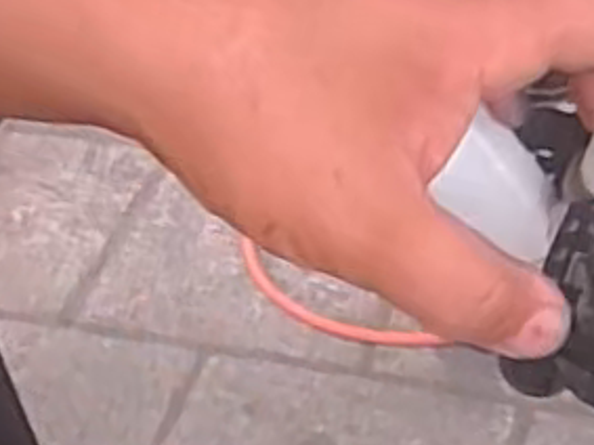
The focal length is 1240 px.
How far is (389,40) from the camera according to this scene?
298 mm

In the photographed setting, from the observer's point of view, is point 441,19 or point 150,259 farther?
point 150,259

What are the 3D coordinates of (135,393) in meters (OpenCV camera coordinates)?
(-0.121, 0.128, 0.944)

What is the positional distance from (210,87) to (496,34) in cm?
7.2

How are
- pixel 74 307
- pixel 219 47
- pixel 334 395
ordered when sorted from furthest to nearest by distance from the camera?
pixel 74 307 > pixel 334 395 > pixel 219 47

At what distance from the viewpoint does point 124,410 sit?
0.934m

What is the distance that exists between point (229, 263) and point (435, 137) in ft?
2.433

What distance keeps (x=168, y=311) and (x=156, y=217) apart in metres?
0.128

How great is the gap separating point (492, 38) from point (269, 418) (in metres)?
0.636

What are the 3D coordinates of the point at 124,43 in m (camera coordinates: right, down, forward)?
(-0.041, -0.043, 0.301)

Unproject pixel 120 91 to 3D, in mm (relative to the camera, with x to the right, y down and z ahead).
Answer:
(-43, -32, 306)

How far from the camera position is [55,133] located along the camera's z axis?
47.53 inches

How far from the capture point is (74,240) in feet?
3.542

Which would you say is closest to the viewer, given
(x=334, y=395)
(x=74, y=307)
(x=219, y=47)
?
(x=219, y=47)

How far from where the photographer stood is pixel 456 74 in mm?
301

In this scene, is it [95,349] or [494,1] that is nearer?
[494,1]

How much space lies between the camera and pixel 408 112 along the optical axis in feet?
0.988

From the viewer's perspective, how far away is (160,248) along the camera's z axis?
3.496 feet

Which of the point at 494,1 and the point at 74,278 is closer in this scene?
the point at 494,1

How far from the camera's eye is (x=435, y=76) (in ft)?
0.985

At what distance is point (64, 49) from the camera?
12.04 inches

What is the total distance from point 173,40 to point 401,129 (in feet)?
0.194
